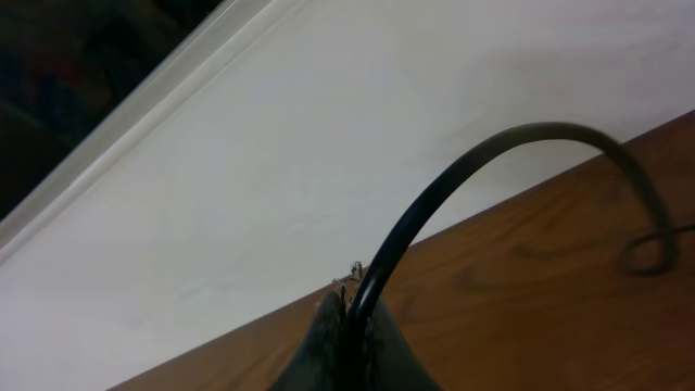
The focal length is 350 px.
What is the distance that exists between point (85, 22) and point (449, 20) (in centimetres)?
137.6

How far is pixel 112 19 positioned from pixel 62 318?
106.4cm

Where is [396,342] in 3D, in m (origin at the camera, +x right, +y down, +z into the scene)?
(0.010, 0.027, 0.064)

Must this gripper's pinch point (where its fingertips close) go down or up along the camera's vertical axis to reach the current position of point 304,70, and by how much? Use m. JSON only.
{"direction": "up", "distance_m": 0.142}

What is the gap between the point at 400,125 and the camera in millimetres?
357

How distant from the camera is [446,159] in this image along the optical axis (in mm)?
399

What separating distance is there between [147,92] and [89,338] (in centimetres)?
49.3

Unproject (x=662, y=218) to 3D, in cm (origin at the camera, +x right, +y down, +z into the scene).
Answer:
(32.6, 2.5, 35.7)

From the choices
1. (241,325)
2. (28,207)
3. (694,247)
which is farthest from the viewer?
(241,325)

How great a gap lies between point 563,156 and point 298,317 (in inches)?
17.51

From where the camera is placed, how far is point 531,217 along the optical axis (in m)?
0.436

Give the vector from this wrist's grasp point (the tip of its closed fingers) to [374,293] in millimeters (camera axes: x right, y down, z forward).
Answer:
(7, -11, -12)

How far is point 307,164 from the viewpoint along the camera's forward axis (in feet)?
1.241

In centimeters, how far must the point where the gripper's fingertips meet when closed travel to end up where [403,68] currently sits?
26.9

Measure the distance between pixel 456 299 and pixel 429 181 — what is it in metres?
0.152

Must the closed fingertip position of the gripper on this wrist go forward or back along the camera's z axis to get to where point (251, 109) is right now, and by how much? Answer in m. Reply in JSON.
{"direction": "forward", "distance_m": 0.229}

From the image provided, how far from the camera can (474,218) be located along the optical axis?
480 millimetres

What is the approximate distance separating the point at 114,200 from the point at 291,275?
0.824 feet

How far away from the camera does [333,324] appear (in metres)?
0.072

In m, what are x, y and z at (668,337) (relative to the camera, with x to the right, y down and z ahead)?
(0.288, 0.127, 0.311)

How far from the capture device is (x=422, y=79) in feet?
1.065

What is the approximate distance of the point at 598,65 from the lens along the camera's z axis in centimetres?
33.8

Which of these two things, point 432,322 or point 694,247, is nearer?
point 694,247

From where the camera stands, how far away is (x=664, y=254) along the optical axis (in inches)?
13.45

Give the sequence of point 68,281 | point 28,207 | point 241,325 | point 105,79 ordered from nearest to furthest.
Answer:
point 28,207 < point 68,281 < point 241,325 < point 105,79

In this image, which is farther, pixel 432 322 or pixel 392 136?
pixel 432 322

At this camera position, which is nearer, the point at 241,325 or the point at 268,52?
the point at 268,52
